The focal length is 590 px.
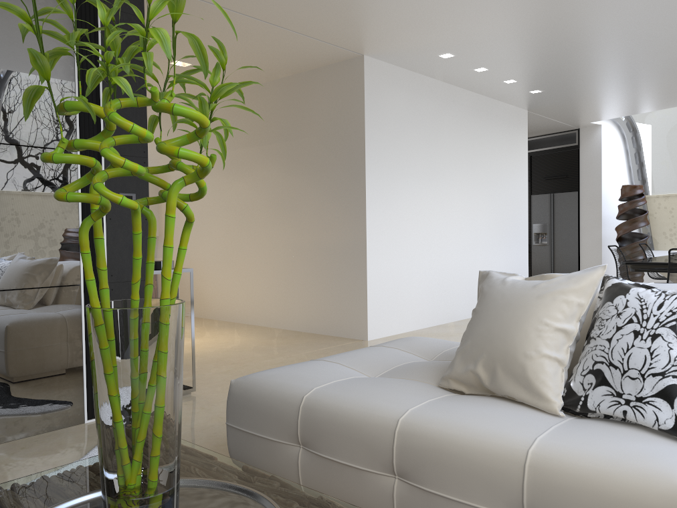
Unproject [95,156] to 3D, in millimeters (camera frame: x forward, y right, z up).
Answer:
(3524, -1444, 580)

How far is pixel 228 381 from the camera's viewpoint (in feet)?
14.6

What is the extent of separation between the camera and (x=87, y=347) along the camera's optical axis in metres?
3.50

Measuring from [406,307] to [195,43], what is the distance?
552 cm

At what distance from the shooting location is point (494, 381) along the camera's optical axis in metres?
2.12

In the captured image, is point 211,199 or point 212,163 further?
point 211,199

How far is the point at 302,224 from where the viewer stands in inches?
262

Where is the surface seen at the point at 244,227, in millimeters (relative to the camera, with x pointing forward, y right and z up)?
(7346, -1164, 332)

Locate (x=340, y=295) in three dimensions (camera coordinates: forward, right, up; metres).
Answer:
(6.31, 0.02, -0.44)

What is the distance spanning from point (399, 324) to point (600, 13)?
3.52 meters

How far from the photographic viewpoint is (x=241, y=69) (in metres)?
6.46

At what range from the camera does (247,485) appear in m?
1.56

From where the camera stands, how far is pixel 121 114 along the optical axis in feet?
11.9

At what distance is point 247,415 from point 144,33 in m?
1.83

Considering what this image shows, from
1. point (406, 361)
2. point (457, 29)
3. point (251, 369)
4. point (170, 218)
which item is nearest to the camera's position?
point (170, 218)

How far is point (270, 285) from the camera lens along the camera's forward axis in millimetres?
7053

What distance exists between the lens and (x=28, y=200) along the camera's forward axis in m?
3.24

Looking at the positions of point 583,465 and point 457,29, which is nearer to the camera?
point 583,465

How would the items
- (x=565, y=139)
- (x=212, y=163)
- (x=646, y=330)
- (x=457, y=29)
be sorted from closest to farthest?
(x=212, y=163) < (x=646, y=330) < (x=457, y=29) < (x=565, y=139)

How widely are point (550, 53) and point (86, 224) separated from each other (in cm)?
587

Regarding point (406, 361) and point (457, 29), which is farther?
point (457, 29)

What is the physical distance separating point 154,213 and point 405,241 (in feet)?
13.1

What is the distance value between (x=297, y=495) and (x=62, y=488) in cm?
63
